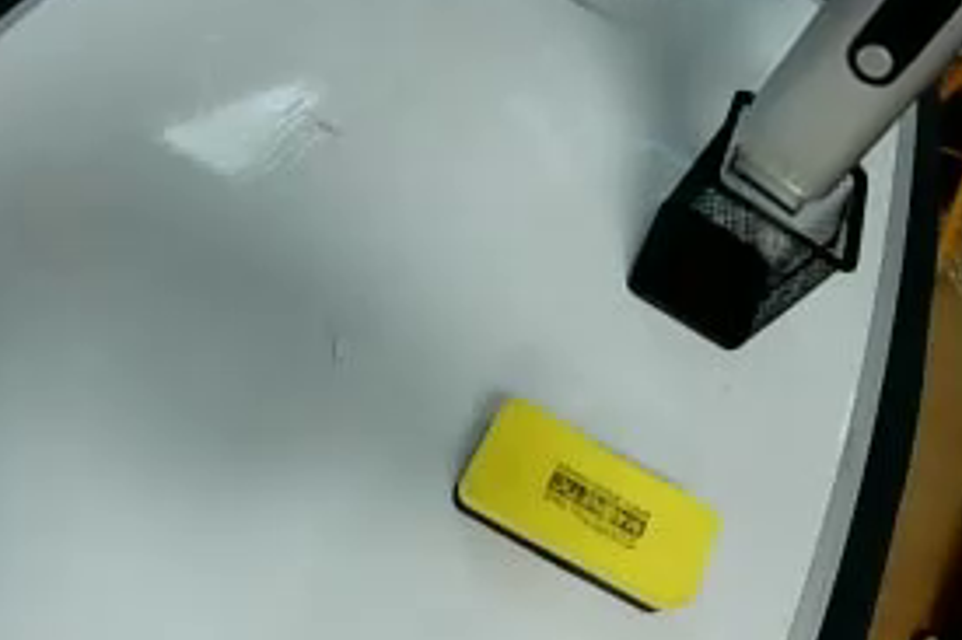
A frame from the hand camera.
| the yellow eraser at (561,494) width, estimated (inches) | 2 |
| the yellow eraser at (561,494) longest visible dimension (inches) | 4 |
